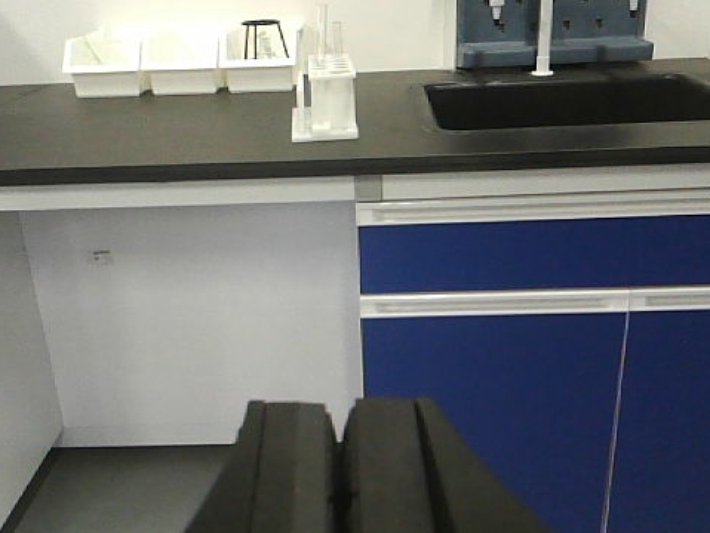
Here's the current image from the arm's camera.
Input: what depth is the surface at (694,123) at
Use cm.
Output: 108.5 centimeters
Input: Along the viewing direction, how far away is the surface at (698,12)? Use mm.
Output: 1636 millimeters
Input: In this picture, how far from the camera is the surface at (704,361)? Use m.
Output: 1.106 meters
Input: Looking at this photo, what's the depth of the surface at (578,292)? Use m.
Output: 1.073 meters
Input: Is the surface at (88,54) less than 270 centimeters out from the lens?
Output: yes
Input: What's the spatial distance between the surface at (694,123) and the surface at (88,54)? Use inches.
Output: 45.8 inches
